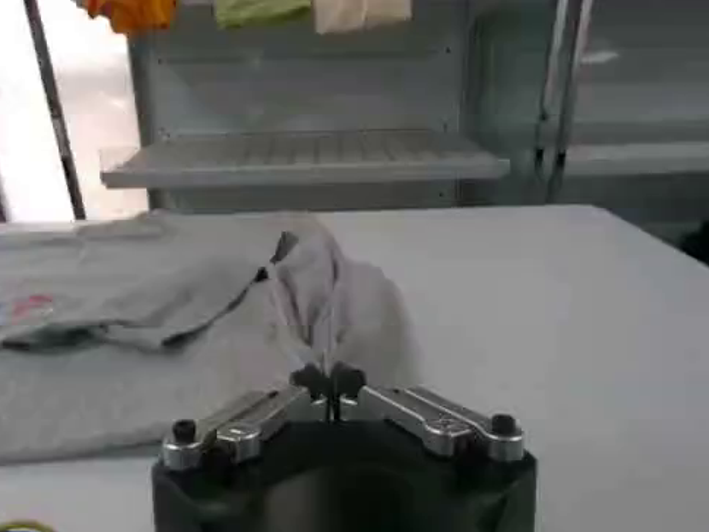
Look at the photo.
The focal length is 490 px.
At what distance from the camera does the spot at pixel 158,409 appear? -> About 24.5 cm.
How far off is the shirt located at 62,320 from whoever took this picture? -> About 32.2 cm.
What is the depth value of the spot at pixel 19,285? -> About 38.8 cm.
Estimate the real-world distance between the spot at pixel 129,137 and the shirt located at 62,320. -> About 143.7 cm.
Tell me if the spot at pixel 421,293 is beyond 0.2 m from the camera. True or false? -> True.
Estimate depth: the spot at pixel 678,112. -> About 144.9 cm.
